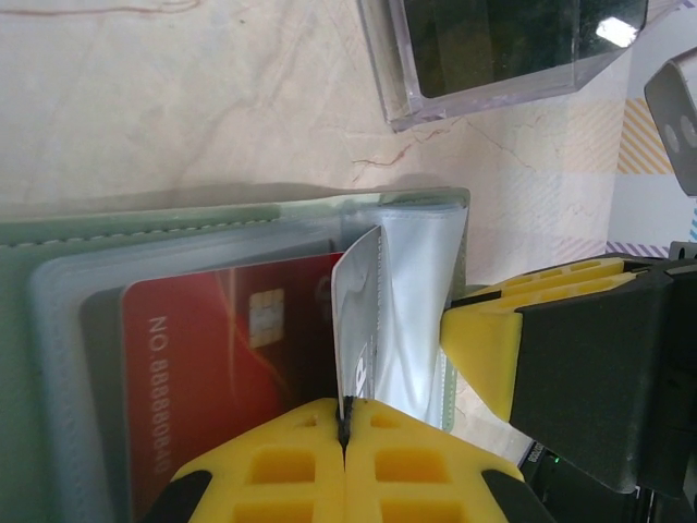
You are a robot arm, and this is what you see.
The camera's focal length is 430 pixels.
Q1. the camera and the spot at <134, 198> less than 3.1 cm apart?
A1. No

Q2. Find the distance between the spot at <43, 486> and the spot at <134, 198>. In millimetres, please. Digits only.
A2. 48

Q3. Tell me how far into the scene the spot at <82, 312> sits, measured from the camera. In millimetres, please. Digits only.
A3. 66

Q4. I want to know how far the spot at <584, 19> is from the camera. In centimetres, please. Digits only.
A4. 9.8

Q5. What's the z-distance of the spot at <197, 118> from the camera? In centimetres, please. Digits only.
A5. 7.8

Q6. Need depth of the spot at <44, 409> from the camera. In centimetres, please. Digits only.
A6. 6.5

